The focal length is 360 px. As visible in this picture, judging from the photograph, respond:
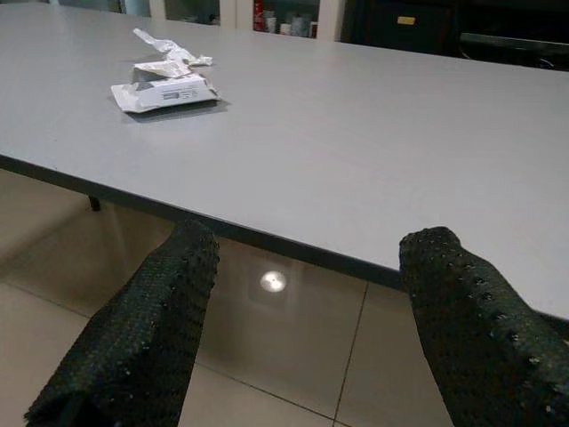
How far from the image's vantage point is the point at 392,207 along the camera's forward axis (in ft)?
0.95

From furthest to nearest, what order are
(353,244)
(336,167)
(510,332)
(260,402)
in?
(260,402)
(336,167)
(353,244)
(510,332)

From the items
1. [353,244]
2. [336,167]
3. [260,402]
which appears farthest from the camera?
[260,402]

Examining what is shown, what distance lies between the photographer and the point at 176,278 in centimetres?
7.1

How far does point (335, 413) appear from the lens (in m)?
0.84

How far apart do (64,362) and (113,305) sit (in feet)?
0.04

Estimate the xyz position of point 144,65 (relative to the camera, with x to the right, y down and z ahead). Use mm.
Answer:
(-176, -178, 445)

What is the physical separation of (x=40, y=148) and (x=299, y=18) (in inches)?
46.88

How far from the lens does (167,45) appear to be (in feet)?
1.89

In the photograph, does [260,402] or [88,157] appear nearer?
[88,157]

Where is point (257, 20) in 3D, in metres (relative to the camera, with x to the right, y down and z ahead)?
(-0.103, -0.672, 1.285)

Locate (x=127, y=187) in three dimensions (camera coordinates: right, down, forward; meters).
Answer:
(-0.130, -0.017, 0.294)

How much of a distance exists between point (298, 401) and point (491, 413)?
90.4 centimetres

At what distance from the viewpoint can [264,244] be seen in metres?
0.27

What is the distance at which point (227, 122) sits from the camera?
1.338 feet

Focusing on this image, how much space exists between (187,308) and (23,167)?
33.2 centimetres

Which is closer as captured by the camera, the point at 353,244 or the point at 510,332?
the point at 510,332

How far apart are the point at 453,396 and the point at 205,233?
6.8 centimetres

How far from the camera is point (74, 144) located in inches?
13.62

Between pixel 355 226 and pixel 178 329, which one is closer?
pixel 178 329

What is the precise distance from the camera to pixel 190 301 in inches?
3.07

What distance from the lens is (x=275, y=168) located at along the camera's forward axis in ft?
1.08

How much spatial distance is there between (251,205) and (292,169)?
0.221ft
